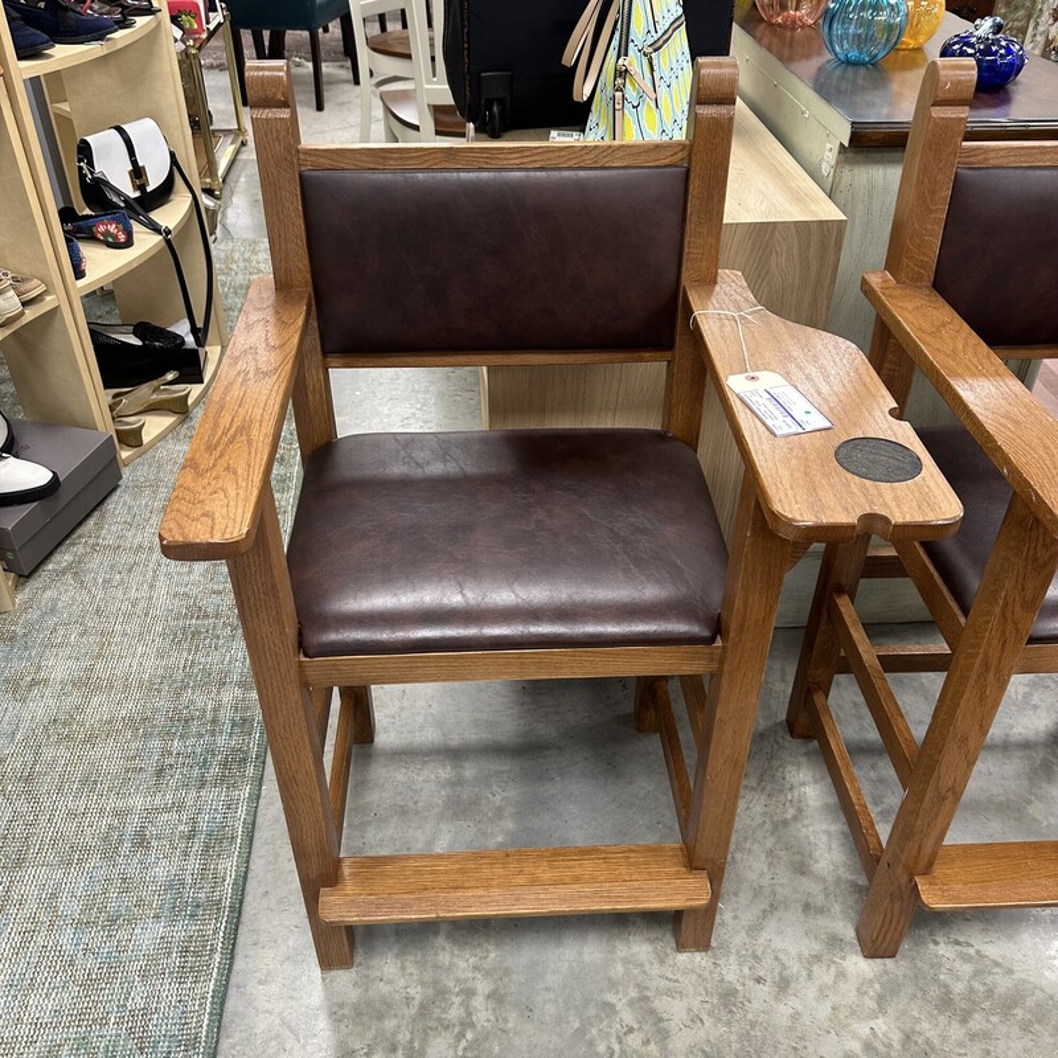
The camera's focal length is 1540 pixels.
**i wonder if the white price tag is wider than 7.5 centimetres
Write 1 for yes and 0 for no.**
0

**I'm wondering how far the brown leather seat cushion seen at <507, 541> is from the blue glass vase seen at <988, 53>. Measure in centimeters. No need to be exact. Spell it out.**
one hundred fourteen centimetres

**Determine the length of the white price tag. Measure in centimeters. No need to be exact. Spell it out.**
twelve centimetres

**How big is the brown leather seat cushion seen at <507, 541> along its longest side? Measure in centimeters. No need to be exact. Spell it out.**
fifty-two centimetres

**What distance is the brown leather seat cushion seen at <507, 541> from the camera at? Measure in centimeters. No need to be exact. Spell it out.**
one hundred eighty-four centimetres

